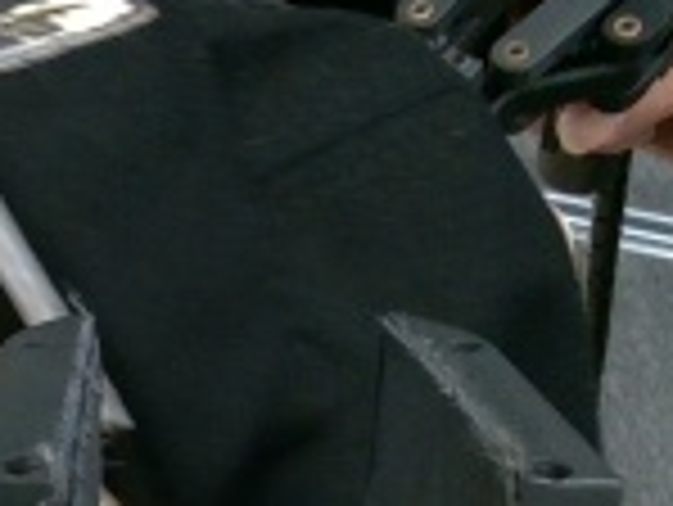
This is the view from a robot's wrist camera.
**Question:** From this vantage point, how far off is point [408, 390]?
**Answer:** 3.9 in.

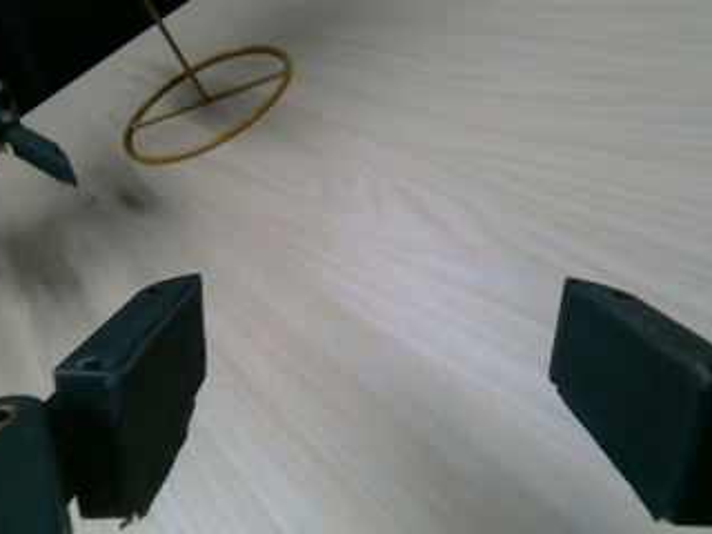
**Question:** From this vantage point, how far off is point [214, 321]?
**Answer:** 9.6 in.

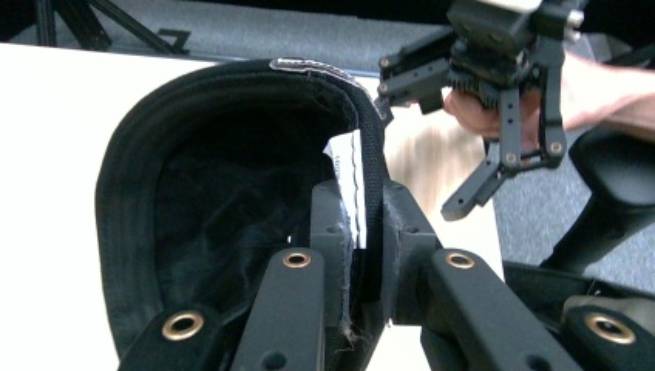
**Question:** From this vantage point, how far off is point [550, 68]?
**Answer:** 7.7 in.

